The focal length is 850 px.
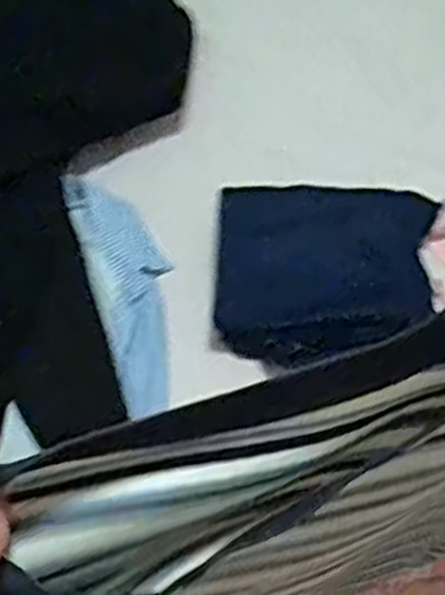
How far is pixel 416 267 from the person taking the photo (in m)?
0.973

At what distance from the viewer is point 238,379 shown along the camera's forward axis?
3.091ft

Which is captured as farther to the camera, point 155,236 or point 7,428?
point 155,236

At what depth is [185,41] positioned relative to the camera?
45.86 inches

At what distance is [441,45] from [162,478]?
39.50 inches

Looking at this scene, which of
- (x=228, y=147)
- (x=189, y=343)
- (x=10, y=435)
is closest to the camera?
(x=10, y=435)

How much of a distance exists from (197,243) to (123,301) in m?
0.142

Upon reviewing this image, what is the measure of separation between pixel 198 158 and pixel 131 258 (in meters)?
0.180

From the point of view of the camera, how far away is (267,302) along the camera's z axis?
924mm

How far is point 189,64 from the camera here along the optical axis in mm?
1159

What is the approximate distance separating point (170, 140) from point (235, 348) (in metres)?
0.301

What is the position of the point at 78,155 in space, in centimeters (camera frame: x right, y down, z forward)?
(-17.3, -17.0, 109.6)

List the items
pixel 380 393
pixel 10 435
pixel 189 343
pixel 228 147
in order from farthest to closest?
pixel 228 147
pixel 189 343
pixel 10 435
pixel 380 393

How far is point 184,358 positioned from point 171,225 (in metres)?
0.177

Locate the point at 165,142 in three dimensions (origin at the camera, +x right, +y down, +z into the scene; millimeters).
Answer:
(-68, -187, 1085)

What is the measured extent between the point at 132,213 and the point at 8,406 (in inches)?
10.79

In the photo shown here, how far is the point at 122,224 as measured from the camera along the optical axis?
100.9cm

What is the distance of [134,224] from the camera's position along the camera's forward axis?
1017mm

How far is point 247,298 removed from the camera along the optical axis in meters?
0.925

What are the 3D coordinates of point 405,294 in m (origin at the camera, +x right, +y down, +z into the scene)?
(0.202, -0.003, 0.938)

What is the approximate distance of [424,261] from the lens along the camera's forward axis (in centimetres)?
99.9

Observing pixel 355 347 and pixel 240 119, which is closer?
pixel 355 347

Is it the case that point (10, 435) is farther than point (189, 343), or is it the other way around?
point (189, 343)
